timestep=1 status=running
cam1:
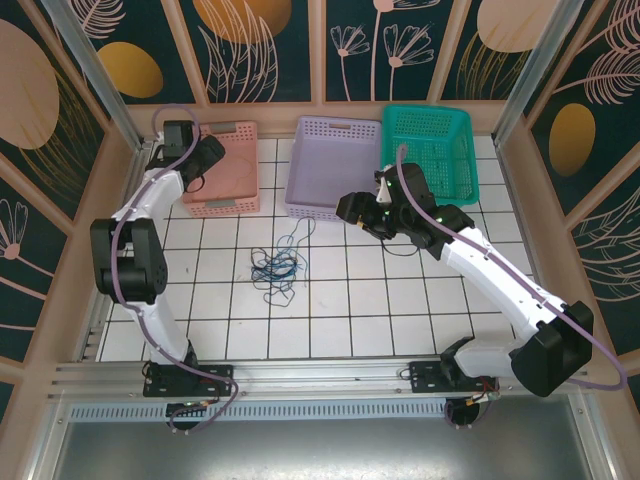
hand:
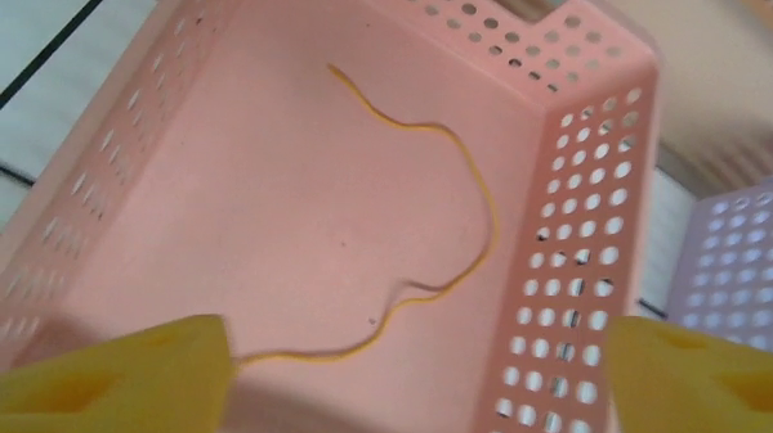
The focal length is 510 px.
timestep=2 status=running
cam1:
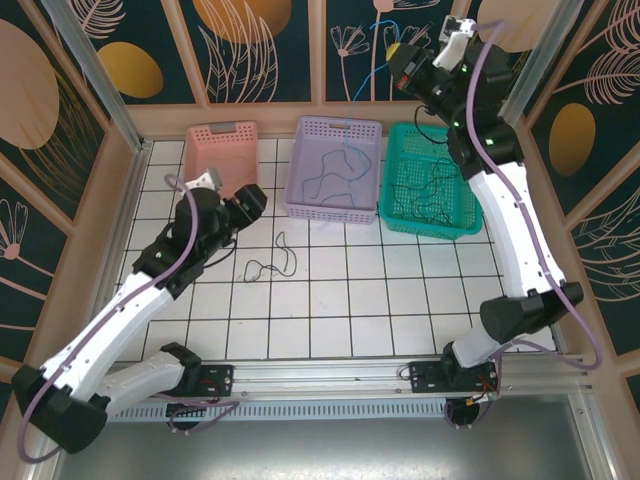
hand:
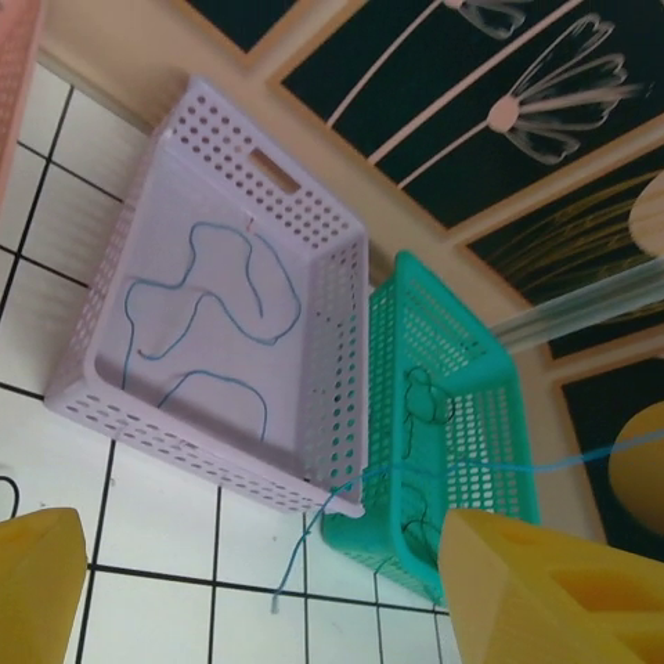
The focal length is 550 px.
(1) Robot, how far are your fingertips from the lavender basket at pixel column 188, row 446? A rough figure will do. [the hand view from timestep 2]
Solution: Looks like 29 cm.
